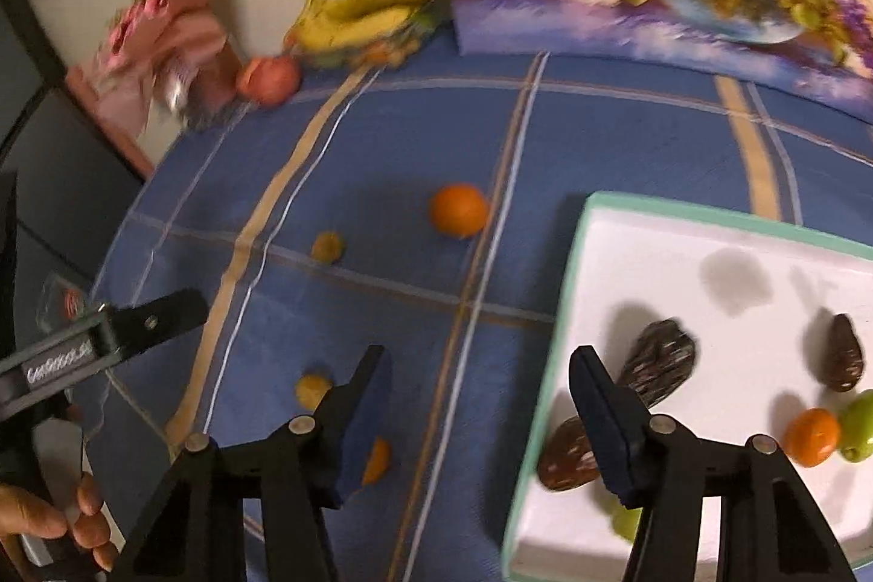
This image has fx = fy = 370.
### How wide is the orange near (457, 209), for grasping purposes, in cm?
Around 4.0 centimeters, I'd say.

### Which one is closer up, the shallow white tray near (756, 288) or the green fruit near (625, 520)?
That would be the green fruit.

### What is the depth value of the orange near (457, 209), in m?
That's 0.239 meters.

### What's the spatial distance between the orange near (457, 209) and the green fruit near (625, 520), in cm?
My estimate is 20.6 centimeters.

